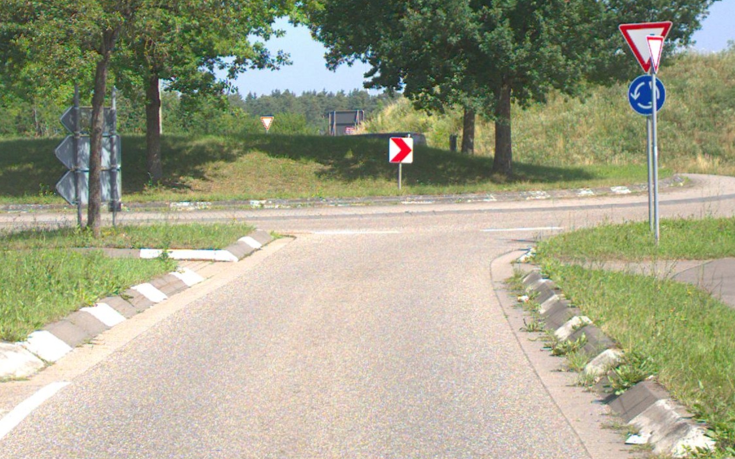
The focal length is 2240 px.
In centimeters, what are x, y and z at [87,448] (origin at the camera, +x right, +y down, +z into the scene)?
(-140, 109, 1117)

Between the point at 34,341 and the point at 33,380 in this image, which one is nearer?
the point at 33,380

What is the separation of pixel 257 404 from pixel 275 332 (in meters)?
5.01

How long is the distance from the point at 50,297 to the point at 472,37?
2843cm

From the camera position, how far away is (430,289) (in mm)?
24282

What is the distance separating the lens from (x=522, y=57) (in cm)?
4627

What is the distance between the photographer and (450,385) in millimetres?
14320

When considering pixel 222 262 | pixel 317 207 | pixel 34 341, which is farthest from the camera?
pixel 317 207

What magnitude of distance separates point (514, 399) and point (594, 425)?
3.70 feet

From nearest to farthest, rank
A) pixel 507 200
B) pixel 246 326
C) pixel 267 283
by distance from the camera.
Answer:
pixel 246 326 < pixel 267 283 < pixel 507 200

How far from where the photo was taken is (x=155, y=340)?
56.4 ft

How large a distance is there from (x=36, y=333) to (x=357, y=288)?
895 cm

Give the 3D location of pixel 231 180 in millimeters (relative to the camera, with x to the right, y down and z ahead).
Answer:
(-2843, -1011, 46565)

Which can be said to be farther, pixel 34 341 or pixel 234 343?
pixel 234 343

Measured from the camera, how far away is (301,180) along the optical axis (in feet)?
154

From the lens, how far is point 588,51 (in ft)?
157

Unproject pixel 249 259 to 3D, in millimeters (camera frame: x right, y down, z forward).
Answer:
(-1555, 396, 29565)

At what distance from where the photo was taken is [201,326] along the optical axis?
18702mm

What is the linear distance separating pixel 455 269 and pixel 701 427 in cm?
1653

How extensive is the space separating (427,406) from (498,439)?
1.42 m

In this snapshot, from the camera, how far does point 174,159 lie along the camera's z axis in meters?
46.3

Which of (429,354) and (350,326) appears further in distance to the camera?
(350,326)

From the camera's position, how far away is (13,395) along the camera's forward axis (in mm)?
13486
